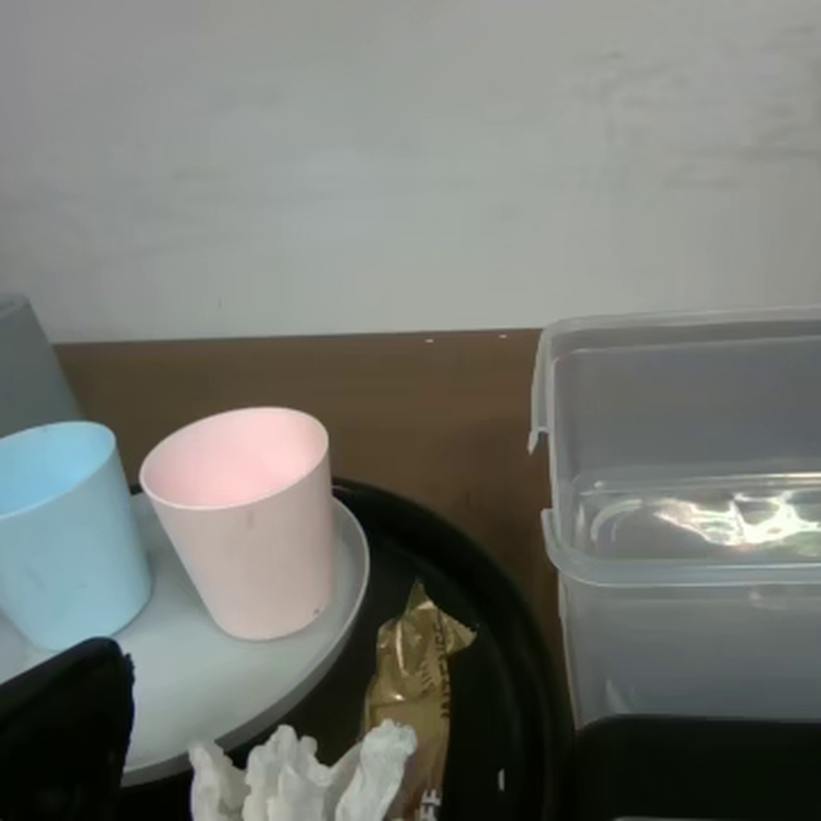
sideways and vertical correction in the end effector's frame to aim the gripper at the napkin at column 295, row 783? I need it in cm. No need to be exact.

It's 6 cm to the left and 12 cm down in the gripper's frame.

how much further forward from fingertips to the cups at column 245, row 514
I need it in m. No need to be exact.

Roughly 0.17 m.

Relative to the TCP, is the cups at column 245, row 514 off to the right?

no

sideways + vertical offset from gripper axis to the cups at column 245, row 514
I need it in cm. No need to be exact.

The in-plane displacement from the gripper axis to the cups at column 245, row 514 amounts to 9 cm to the left and 8 cm down.

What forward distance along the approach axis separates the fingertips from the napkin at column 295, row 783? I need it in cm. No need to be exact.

Looks like 8 cm.

